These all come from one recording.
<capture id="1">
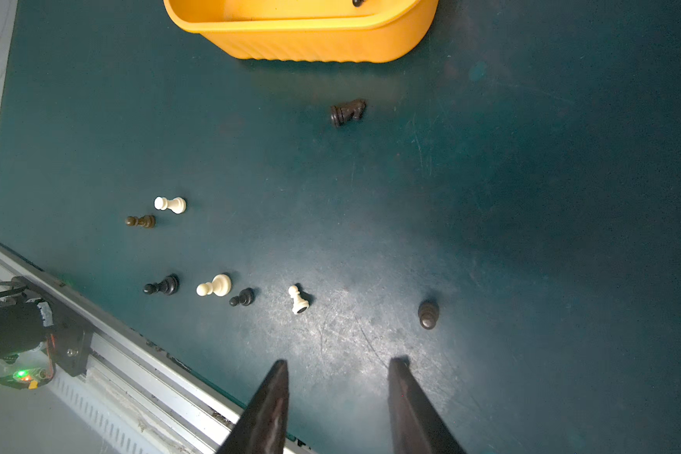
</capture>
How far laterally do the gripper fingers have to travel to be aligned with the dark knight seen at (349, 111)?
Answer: 1.6 cm right
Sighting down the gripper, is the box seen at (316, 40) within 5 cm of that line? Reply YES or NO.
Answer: NO
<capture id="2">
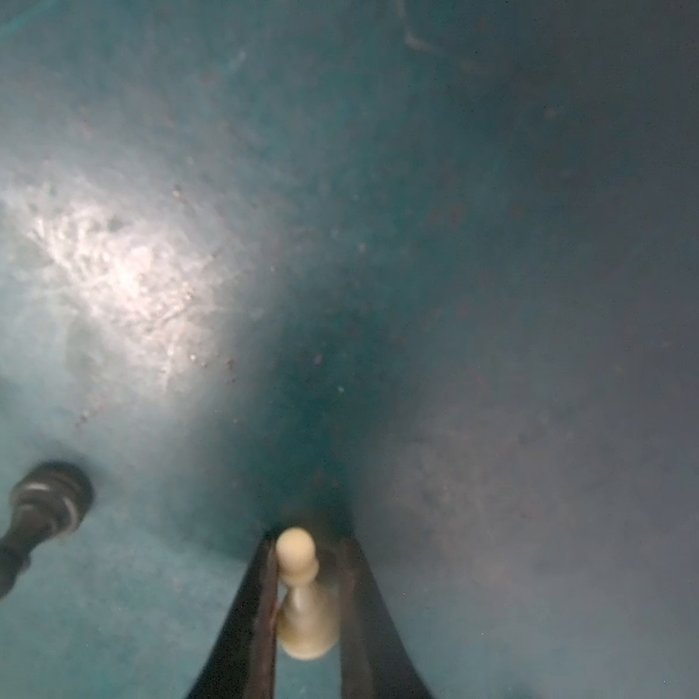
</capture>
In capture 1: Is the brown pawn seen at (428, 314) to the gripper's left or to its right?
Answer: Right
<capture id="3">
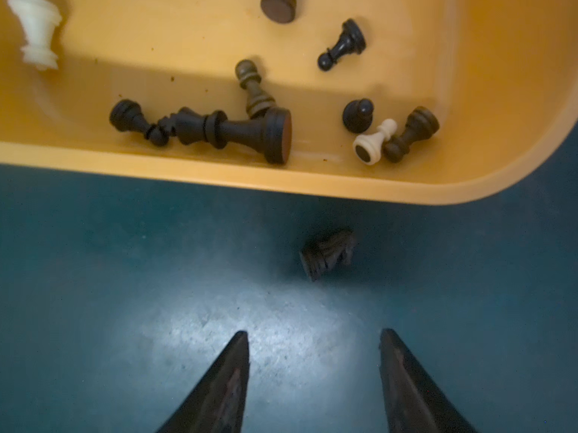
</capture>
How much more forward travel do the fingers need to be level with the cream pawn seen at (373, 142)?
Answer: 6.6 cm
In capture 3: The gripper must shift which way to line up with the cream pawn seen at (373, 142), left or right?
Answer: Right
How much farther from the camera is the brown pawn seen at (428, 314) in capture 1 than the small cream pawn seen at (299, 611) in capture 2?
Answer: 9.9 cm
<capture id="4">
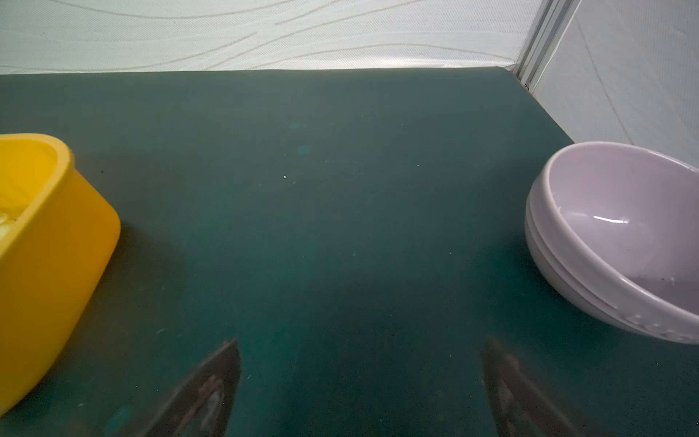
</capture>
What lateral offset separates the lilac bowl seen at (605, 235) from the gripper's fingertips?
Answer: 18.5 cm right
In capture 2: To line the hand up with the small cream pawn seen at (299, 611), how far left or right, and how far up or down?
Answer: 0.1 cm right, then 0.9 cm down
